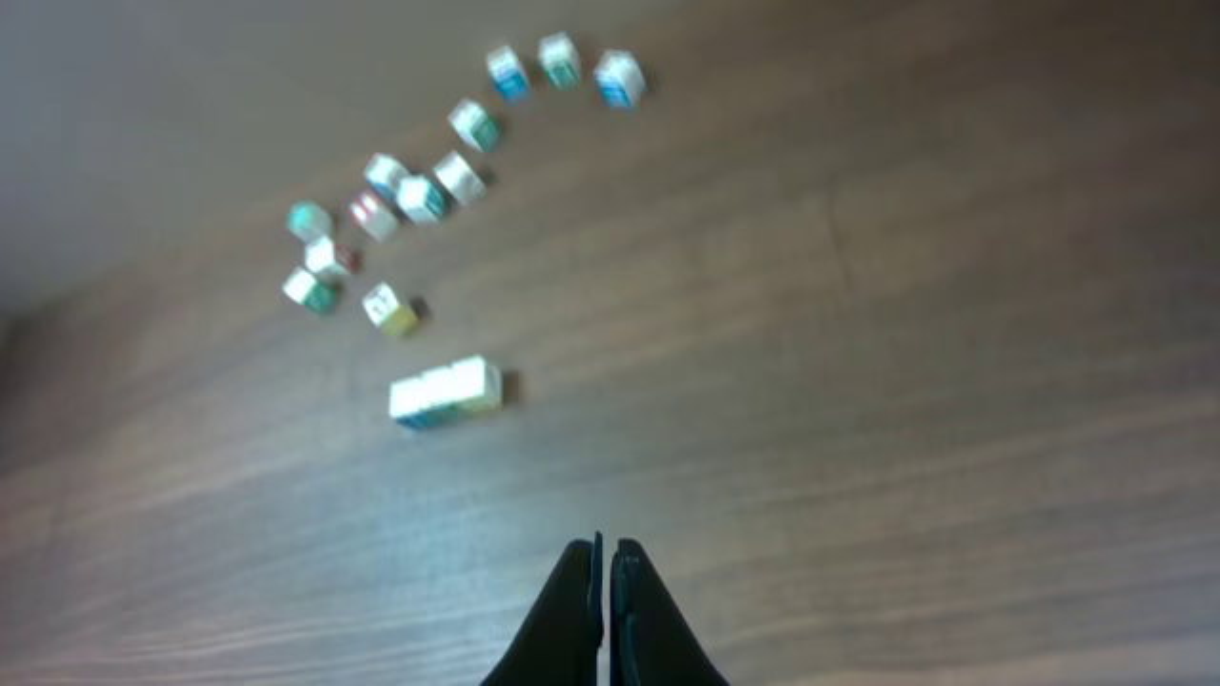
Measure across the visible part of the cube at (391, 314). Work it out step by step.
True span: about 5.2 cm
Edges: (369, 292), (408, 331)
Apparent span = sqrt((408 - 369)^2 + (331 - 292)^2) = 55 px
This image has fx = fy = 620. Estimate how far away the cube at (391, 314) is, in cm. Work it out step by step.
Depth = focal length * true span / apparent span = 620 * 5.2 / 55 = 58.6 cm
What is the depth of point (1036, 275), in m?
0.389
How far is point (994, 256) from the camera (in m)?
0.403
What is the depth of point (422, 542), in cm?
47.7
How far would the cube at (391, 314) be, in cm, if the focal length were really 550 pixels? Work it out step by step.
Depth = focal length * true span / apparent span = 550 * 5.2 / 55 = 52.0 cm
